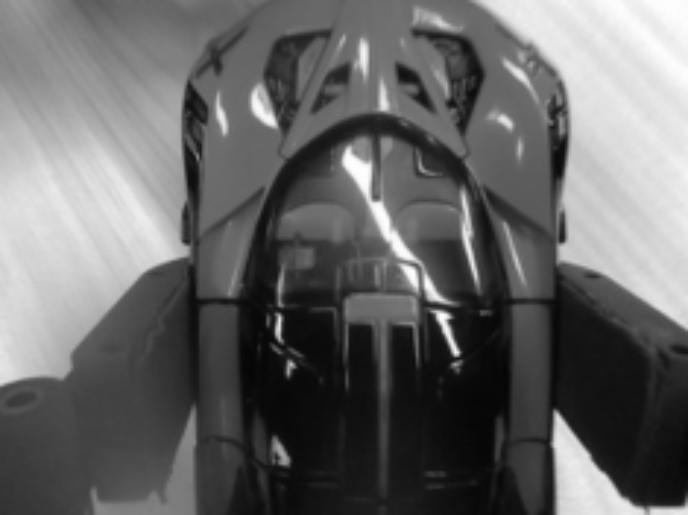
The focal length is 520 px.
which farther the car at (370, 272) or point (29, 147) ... point (29, 147)
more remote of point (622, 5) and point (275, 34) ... point (622, 5)
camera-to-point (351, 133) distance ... 7.9 cm
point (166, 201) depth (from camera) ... 14.2 cm
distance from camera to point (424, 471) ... 7.2 cm
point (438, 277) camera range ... 7.5 cm
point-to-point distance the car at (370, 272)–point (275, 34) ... 4.3 cm
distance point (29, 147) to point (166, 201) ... 4.6 cm
